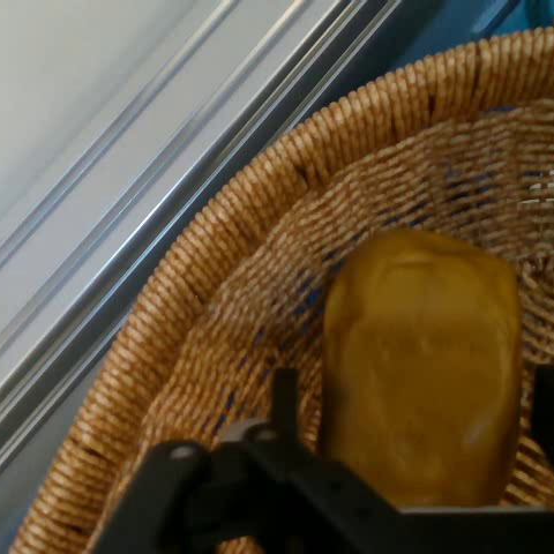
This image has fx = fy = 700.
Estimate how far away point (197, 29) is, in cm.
34.9
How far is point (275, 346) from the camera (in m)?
0.231
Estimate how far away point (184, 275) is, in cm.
19.1
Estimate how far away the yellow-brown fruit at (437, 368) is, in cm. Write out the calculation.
Actual size ≈ 5.3 cm
Edge pixels: (324, 364), (523, 372)
Size in pixels = √((523 - 324)² + (372 - 364)²) = 199 px
Depth = focal length · actual size / size in pixels = 700 · 5.3 / 199 = 18.6 cm
